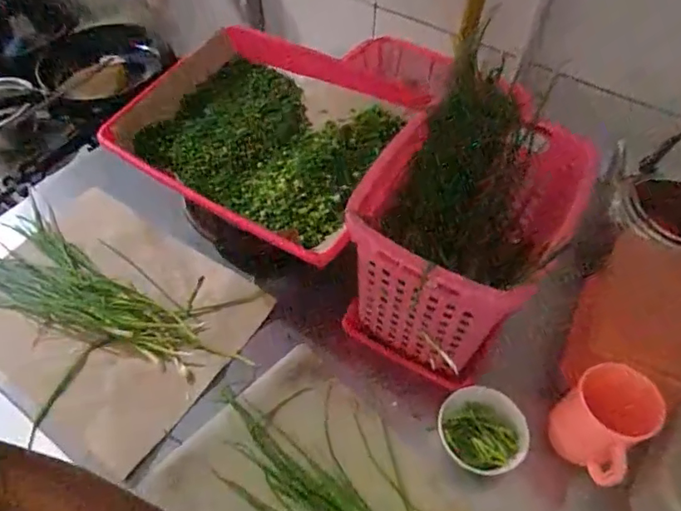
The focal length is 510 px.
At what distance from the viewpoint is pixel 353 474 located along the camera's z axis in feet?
1.84

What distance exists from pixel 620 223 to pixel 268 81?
1.613 feet

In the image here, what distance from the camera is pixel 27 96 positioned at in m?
1.02

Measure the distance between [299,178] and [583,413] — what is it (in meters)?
0.39

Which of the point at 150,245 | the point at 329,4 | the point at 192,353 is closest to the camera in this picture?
the point at 192,353

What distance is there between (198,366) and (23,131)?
78.5cm

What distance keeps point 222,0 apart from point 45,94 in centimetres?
46.7

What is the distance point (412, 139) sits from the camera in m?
0.52

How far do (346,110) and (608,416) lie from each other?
473mm

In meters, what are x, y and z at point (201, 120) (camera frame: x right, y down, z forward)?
(-0.190, -0.185, 0.694)

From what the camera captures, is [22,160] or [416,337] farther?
[22,160]

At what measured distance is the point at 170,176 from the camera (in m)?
0.58

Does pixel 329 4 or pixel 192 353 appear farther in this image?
pixel 329 4

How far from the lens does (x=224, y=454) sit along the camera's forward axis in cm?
56.8

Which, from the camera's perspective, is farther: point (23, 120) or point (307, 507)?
point (23, 120)

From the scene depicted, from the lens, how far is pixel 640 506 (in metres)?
0.54

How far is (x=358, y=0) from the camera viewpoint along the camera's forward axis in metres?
1.17

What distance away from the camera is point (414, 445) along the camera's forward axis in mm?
586

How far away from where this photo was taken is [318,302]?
67.0cm

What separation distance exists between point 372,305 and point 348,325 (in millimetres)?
77

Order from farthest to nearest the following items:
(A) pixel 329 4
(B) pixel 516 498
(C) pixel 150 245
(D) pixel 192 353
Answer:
(A) pixel 329 4 > (C) pixel 150 245 > (D) pixel 192 353 > (B) pixel 516 498

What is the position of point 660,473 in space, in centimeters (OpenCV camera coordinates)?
(32.7, 22.2, 54.0)

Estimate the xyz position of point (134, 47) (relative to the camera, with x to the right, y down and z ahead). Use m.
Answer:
(-0.449, -0.454, 1.099)
